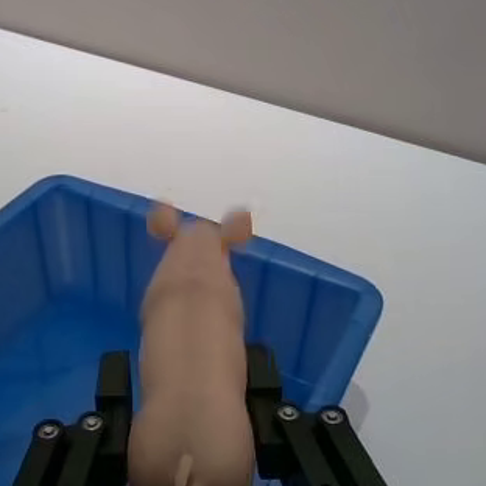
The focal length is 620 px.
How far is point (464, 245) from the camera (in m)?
0.382
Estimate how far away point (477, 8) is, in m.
0.416
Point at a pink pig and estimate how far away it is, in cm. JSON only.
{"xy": [190, 436], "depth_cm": 13.6}
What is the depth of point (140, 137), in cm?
48.8
